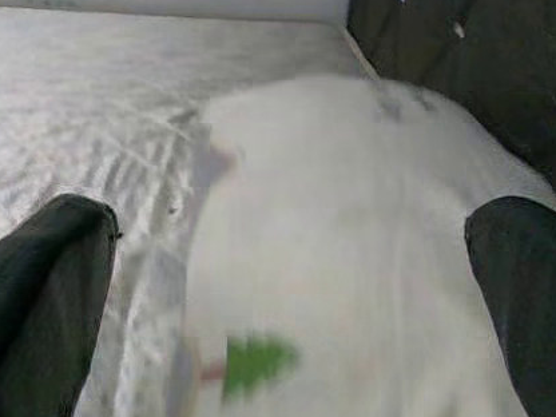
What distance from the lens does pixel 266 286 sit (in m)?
0.335

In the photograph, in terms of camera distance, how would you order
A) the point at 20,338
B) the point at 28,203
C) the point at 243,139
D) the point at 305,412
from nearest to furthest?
the point at 20,338 → the point at 305,412 → the point at 243,139 → the point at 28,203

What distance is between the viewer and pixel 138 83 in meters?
0.948

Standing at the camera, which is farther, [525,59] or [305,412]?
[525,59]

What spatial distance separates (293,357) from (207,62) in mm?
874

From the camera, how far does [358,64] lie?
3.627 feet

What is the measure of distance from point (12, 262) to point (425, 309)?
248 mm

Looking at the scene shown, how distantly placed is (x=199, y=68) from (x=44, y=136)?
369 millimetres

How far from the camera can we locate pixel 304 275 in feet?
1.075

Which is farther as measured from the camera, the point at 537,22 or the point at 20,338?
the point at 537,22

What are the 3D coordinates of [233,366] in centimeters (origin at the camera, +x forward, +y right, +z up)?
(30.0, -2.5, -8.6)

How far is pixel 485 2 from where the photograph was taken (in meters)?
0.621

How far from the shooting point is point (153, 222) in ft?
2.025

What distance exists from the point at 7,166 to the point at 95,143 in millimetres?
121

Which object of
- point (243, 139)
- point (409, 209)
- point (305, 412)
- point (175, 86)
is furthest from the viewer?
point (175, 86)

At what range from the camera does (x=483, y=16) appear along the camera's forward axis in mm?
628

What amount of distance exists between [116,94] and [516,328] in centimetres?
89.3

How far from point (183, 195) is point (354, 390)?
0.444 metres

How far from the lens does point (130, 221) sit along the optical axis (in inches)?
24.23

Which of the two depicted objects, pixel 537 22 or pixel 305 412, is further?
pixel 537 22

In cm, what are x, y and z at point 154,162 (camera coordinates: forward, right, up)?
(72.8, -16.8, 6.2)

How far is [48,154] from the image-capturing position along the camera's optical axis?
72.1 centimetres

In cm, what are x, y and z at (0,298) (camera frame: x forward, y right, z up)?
(6.4, -3.3, -1.1)
